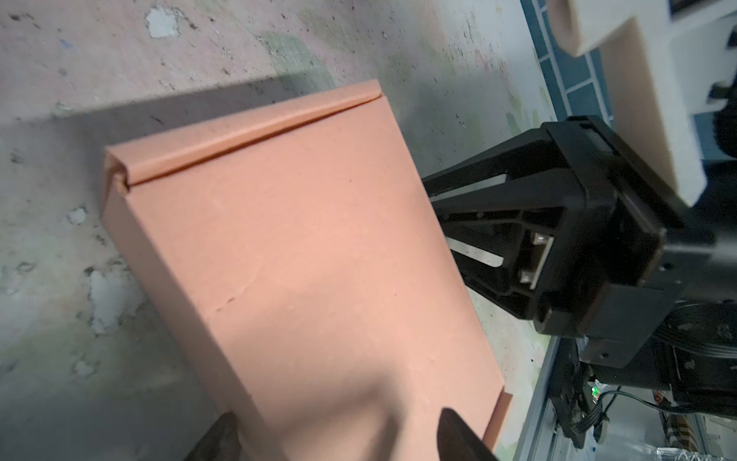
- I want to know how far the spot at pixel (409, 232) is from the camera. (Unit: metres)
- I'd say 0.127 metres.
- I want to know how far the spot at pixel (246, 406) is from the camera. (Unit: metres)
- I'd say 0.076 metres.
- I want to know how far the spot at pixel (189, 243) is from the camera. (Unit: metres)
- I'd say 0.068 metres.
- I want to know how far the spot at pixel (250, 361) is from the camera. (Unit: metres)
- I'd say 0.073 metres.
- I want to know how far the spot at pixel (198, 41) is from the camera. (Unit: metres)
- I'd say 0.121 metres.
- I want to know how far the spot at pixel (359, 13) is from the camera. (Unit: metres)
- I'd say 0.204 metres.
